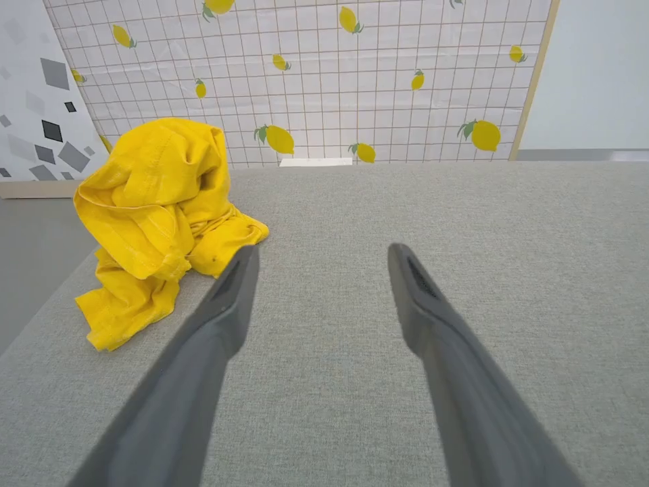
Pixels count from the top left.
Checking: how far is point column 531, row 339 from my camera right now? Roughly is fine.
24 cm

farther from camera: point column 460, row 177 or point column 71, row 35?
Point column 71, row 35

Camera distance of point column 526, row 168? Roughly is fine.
44 cm

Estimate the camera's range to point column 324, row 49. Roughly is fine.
80 cm

